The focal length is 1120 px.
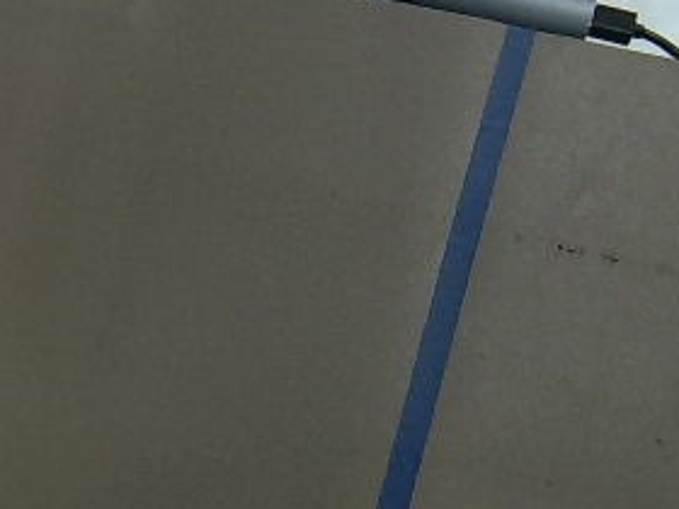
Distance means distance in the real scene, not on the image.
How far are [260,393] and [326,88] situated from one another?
115mm

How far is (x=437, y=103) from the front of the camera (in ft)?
1.35

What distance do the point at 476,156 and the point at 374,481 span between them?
0.12 meters

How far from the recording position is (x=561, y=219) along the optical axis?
40.0 centimetres

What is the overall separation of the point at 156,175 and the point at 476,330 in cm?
12.5

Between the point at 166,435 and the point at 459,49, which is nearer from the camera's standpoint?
the point at 166,435

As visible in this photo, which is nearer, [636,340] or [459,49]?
[636,340]

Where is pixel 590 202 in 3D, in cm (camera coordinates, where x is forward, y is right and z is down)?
(40.2, 8.5, -1.7)

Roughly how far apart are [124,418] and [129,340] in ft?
0.09

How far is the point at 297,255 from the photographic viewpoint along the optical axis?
392 millimetres

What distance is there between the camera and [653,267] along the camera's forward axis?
0.40 meters

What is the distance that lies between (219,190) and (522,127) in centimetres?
10.9

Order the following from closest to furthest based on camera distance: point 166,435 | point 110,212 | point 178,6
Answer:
point 166,435
point 110,212
point 178,6

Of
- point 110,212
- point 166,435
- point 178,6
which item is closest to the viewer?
point 166,435

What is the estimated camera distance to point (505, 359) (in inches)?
15.09

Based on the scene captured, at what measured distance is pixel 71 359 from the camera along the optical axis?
0.38 metres

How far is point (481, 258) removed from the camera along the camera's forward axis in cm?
39.5

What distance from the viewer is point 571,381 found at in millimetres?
382

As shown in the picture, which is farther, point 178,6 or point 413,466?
point 178,6

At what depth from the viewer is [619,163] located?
407 millimetres

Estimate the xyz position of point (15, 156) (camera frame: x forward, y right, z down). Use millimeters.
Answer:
(401, -117, -36)

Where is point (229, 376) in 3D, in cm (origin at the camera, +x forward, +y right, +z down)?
(37.8, -3.7, 4.2)
